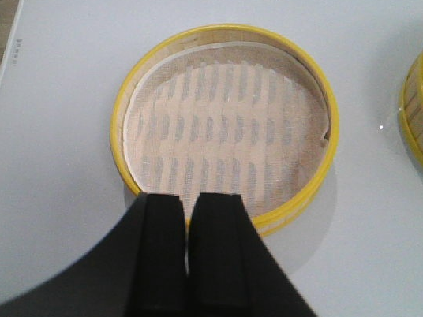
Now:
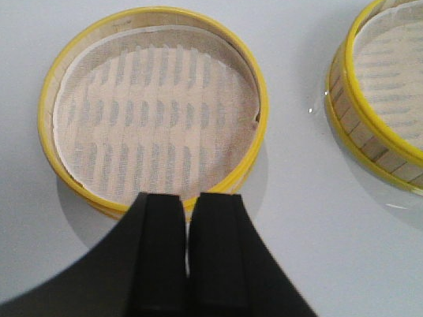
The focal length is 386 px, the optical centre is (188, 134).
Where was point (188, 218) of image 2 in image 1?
hidden
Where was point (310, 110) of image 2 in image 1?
[382, 127]
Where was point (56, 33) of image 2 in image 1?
[125, 51]
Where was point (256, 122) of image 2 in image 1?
[325, 140]
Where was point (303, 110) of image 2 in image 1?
[375, 128]
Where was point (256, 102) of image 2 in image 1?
[324, 119]
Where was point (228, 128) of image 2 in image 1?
[294, 145]
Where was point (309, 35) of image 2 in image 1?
[381, 49]
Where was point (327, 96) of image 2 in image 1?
[402, 114]
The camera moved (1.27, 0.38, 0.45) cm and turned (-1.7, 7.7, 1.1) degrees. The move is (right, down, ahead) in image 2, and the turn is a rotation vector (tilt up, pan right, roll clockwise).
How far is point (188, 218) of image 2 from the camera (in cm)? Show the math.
Same point in image 1: hidden, so can't triangulate
Depth by eye ≈ 35.6 cm
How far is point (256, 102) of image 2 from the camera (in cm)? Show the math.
Same point in image 1: (324, 119)
Lens distortion: small
Without the rotation = (324, 119) rotated by (1.7, -7.7, -1.1) degrees = (268, 106)
Shift in x = 268 - 256 = 12 px
Pixels from centre = 268 - 188 = 80 px
Depth = (focal length * move right - pixels from centre * move ahead) / shift = (386 * 1.27 - 80 * 0.45) / 12 = (490.22 - 36) / 12 = 454.22 / 12 = 37.9 cm
